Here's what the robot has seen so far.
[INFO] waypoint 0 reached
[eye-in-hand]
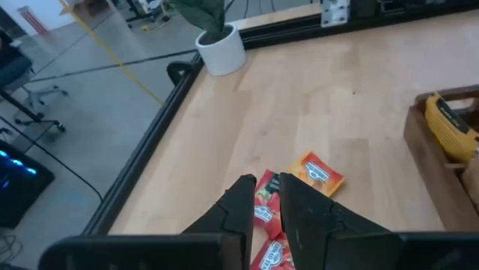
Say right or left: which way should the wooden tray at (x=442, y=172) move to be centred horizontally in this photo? Left.
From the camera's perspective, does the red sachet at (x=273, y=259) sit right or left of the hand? Right.
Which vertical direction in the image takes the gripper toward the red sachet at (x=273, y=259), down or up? Down.
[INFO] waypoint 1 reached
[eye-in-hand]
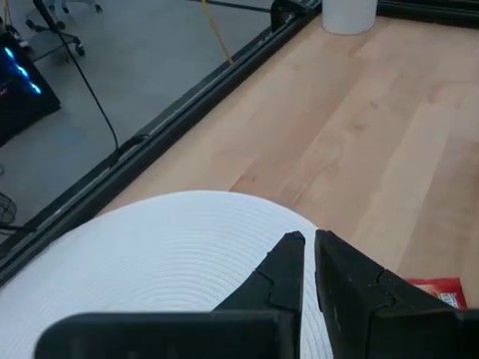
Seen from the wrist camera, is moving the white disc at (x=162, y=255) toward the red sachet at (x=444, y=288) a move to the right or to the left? Right.
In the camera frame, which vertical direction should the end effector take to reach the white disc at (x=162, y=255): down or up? Down.
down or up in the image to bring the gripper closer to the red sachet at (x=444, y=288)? Down.
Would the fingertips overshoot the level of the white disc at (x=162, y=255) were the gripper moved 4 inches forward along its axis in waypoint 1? No.
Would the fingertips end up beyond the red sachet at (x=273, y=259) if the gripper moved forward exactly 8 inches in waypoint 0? Yes.
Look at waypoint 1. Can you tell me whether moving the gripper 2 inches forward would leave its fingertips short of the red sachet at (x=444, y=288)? Yes.
